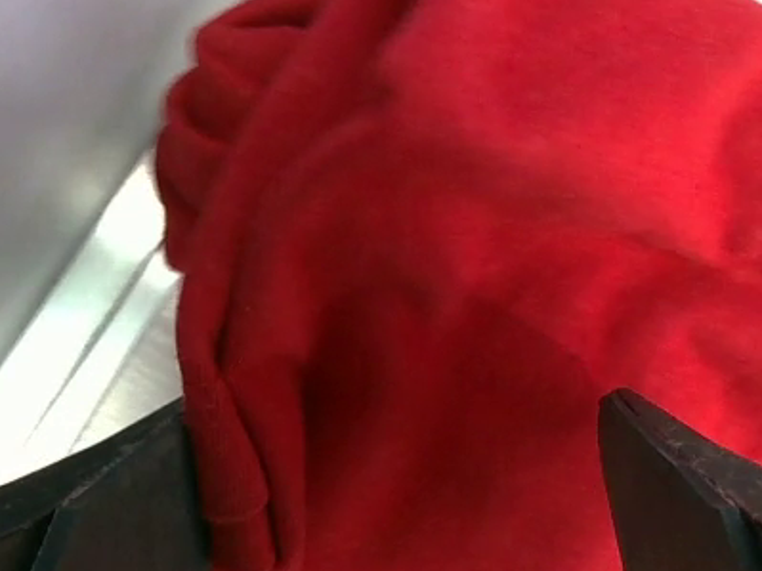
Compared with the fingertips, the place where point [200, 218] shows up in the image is higher.
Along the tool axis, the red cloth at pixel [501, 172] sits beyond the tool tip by 23 millimeters.
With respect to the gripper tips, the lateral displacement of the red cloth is 15 millimeters right.
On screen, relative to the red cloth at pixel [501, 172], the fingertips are lower.
